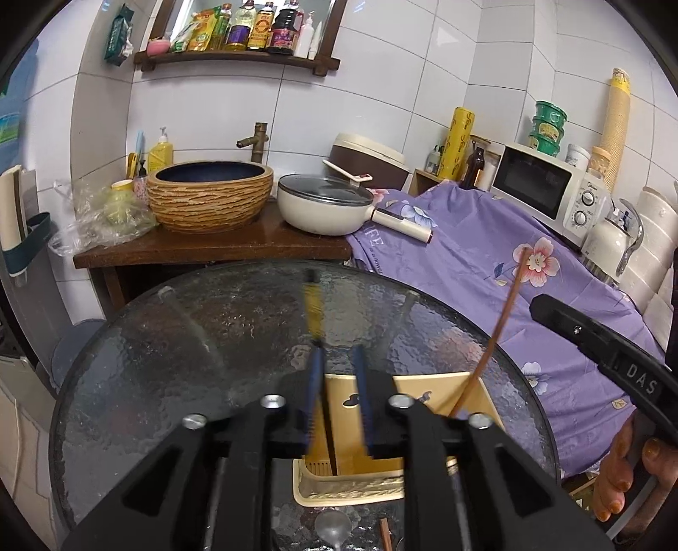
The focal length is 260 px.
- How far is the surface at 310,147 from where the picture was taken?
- 92 cm
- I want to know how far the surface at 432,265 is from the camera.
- 69 cm
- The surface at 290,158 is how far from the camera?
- 92 cm
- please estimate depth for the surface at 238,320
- 40 cm
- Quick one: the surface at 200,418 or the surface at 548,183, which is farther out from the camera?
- the surface at 548,183
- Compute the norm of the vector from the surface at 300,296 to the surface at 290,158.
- 69 cm
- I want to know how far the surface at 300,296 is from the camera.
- 48 cm
